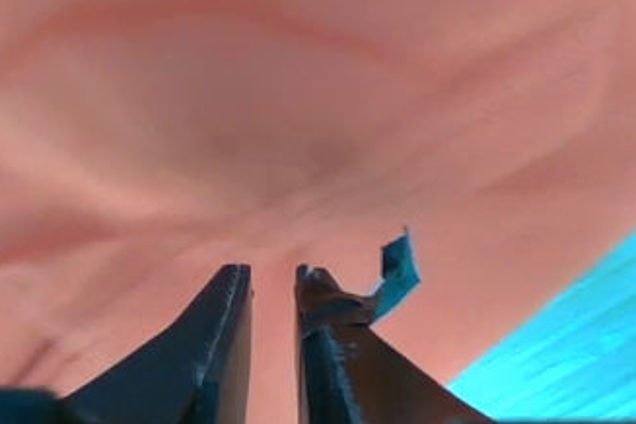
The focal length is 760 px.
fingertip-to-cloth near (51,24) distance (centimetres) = 8.1
